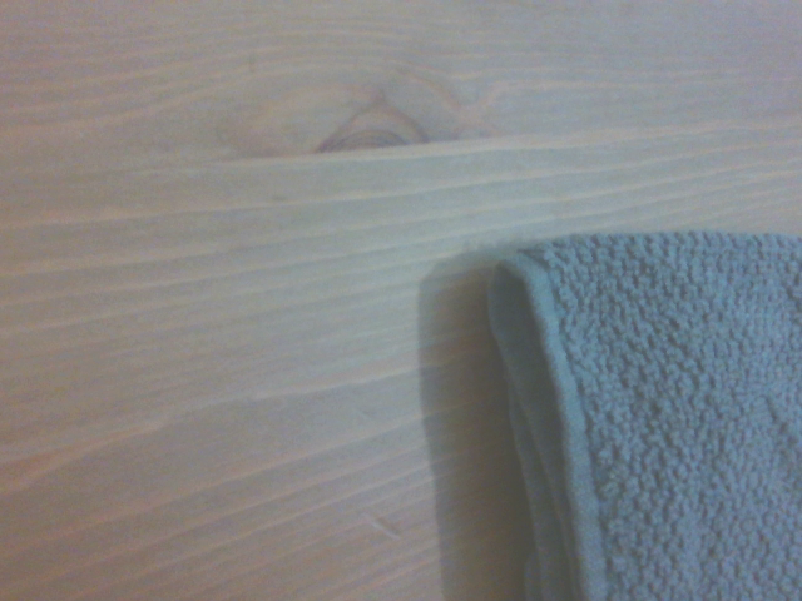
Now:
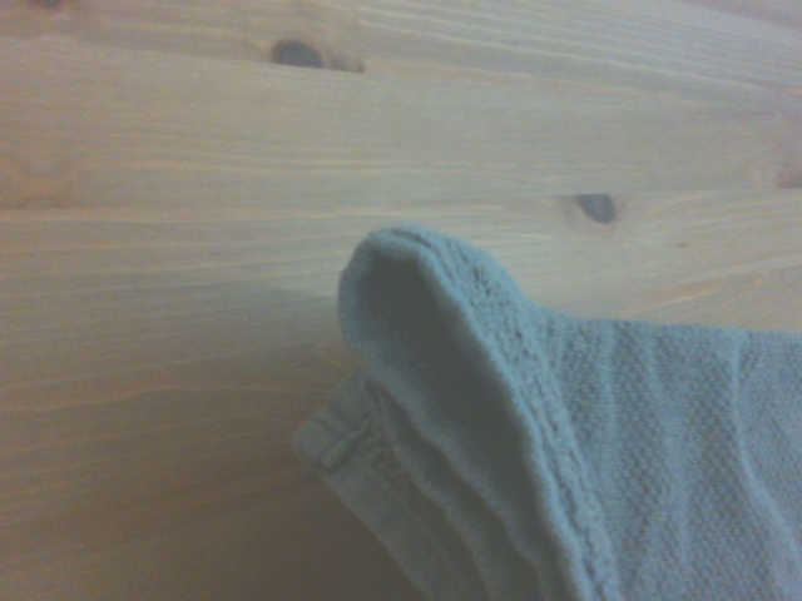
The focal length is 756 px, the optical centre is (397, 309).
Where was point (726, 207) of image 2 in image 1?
out of view
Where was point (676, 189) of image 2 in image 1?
out of view
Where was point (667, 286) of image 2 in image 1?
out of view
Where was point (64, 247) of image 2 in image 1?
[486, 185]
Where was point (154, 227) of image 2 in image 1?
[553, 158]
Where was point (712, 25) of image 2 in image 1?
out of view
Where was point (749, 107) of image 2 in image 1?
out of view
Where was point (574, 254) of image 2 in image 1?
out of view
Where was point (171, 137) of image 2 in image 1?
[557, 58]
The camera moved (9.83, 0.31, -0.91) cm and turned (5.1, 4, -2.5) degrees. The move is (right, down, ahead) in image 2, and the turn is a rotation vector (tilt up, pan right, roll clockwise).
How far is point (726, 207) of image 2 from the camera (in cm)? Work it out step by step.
Same point in image 1: out of view, so can't triangulate
Depth by eye ~ 40.1 cm
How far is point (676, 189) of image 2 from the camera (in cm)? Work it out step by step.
Same point in image 1: out of view, so can't triangulate
Depth by eye ~ 37.6 cm
